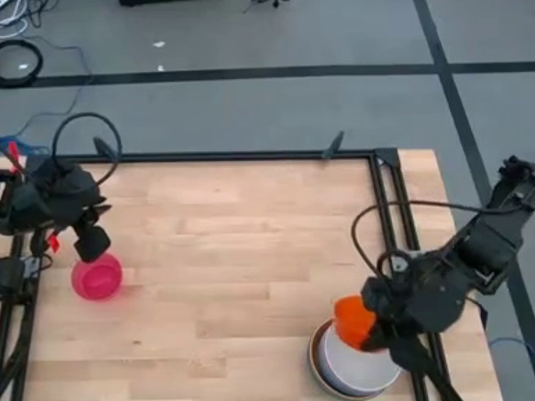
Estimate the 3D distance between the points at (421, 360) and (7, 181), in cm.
62.8
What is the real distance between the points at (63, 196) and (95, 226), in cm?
11.2
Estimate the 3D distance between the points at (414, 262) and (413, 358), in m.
0.362
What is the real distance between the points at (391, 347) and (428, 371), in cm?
5.7
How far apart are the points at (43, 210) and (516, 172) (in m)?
0.736
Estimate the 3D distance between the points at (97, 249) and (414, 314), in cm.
49.1
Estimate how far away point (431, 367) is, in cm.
62.2
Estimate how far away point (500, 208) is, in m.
0.630
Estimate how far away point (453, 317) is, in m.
0.557
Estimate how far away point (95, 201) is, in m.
0.792
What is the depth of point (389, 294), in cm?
66.0
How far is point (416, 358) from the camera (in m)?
0.616
